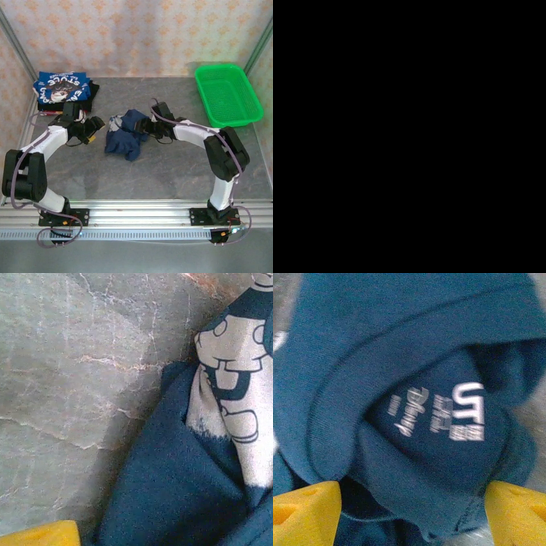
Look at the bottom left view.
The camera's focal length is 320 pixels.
the navy t-shirt located at (171, 497) lateral offset from the fingertips:
left by 0.8 cm
the navy t-shirt located at (171, 497) offset from fingertips along pointing direction:
5.7 cm
